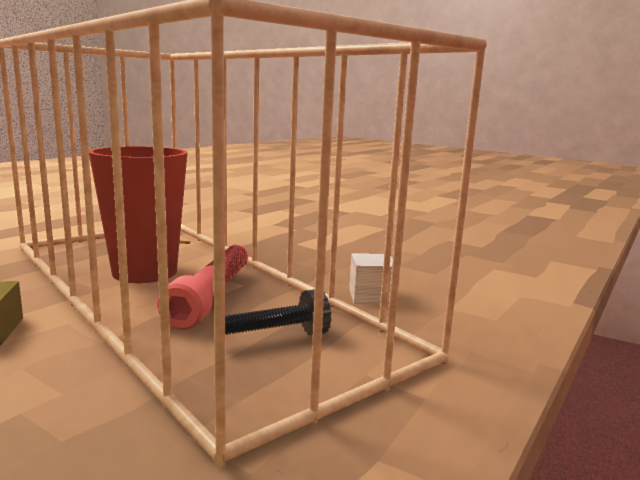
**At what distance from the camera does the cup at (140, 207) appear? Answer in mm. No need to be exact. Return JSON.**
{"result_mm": 391}

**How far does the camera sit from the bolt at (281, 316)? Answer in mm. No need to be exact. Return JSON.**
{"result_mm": 325}

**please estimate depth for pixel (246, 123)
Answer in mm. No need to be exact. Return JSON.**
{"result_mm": 3019}

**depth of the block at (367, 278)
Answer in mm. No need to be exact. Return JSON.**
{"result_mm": 387}

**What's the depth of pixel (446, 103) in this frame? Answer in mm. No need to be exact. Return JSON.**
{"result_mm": 2468}

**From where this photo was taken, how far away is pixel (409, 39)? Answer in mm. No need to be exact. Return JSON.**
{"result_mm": 229}

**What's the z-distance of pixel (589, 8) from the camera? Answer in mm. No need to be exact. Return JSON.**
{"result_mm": 2122}

